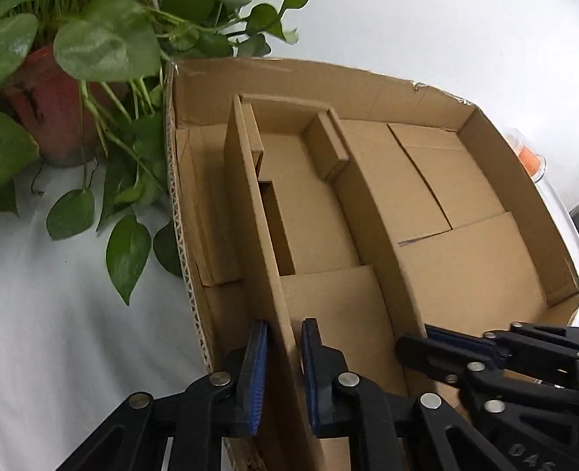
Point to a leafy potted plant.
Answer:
[67, 39]

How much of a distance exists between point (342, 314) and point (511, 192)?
1.090ft

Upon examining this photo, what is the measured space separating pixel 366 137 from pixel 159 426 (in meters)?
0.28

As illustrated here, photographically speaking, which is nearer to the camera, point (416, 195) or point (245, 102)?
point (245, 102)

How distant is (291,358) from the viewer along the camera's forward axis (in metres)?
0.10

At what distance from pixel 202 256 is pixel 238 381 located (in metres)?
0.10

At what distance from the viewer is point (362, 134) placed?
0.25m

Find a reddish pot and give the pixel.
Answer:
(50, 100)

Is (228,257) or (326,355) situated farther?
(228,257)

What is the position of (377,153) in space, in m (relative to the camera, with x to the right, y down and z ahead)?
(0.086, -0.081, 0.248)

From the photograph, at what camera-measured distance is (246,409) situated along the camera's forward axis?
2.45 inches

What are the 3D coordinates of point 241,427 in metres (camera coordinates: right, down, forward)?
(-0.013, 0.051, 0.058)

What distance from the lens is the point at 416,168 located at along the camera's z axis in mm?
255

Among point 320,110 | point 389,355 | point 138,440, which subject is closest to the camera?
point 138,440

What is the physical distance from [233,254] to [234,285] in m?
0.02

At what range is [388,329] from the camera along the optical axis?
0.463 ft

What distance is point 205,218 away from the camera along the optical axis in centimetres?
16.5

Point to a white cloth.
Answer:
[45,347]

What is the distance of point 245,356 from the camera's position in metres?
0.09

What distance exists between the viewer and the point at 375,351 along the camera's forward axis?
0.439 ft
